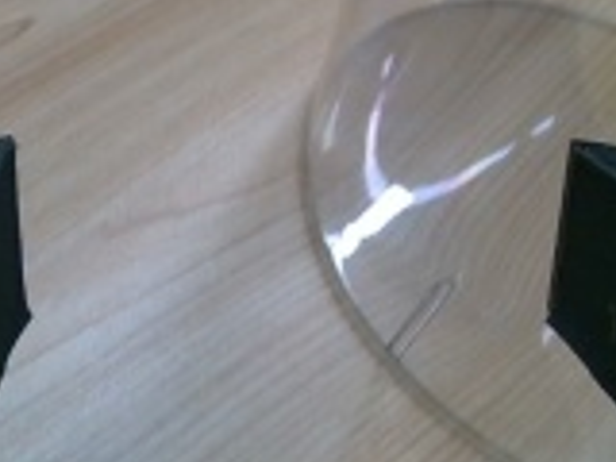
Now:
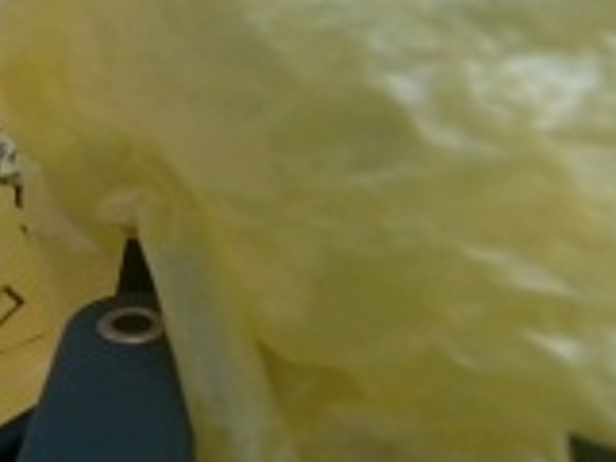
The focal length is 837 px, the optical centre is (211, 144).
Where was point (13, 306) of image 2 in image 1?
out of view
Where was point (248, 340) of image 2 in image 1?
out of view
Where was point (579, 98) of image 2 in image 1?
out of view
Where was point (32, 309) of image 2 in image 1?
out of view
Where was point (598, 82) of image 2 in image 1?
out of view
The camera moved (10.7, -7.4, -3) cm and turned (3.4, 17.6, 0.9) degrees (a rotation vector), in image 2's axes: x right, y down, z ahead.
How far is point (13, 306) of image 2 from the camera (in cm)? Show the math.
Match in image 1: out of view, so can't triangulate
Estimated depth ≈ 13.4 cm
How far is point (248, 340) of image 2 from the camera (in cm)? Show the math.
Match in image 1: out of view, so can't triangulate
Estimated depth ≈ 7.2 cm
